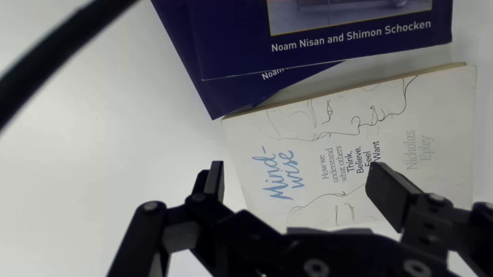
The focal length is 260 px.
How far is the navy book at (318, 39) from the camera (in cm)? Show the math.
Actual size ≈ 20.4 cm
Edges: (195, 39), (451, 39)
Size in the image = 451 - 195 = 256 px
Depth = focal length × actual size / size in the image = 260 × 20.4 / 256 = 20.7 cm
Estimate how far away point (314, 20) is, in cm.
21.1
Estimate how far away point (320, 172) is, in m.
0.285
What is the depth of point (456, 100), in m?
0.239
